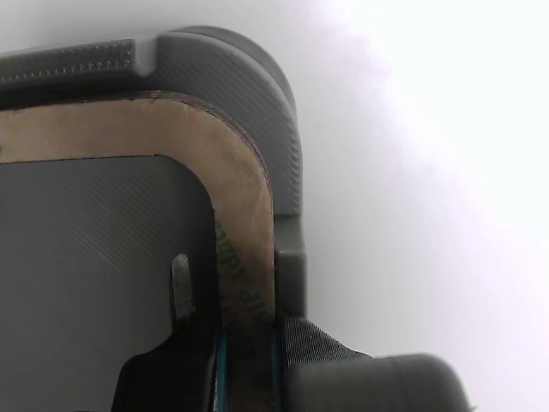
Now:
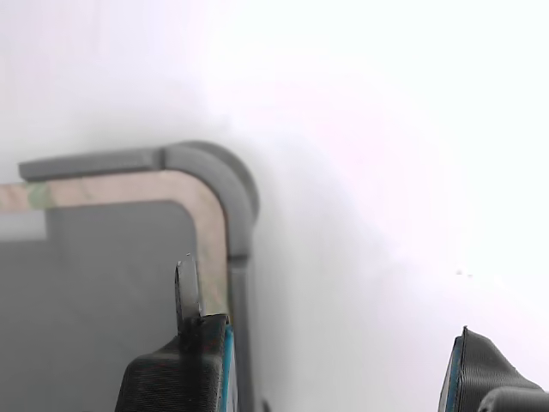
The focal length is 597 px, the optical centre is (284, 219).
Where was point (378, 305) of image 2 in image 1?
[448, 267]
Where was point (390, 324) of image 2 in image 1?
[460, 292]
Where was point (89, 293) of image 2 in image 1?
[39, 266]
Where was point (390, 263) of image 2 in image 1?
[471, 211]
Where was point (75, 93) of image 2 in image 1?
out of view
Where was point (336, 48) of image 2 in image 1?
out of view
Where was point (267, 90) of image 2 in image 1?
out of view
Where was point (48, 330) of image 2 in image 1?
out of view
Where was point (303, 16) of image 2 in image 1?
out of view
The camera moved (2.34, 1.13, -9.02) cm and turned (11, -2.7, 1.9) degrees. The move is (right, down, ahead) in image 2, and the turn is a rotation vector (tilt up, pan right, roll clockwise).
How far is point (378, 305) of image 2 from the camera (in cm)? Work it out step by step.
In image 1: (448, 267)
Lens distortion: too large to triangulate
Depth by eye ≈ 28.4 cm
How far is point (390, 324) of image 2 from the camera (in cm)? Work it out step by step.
In image 1: (460, 292)
Lens distortion: too large to triangulate
Depth by eye ≈ 28.6 cm
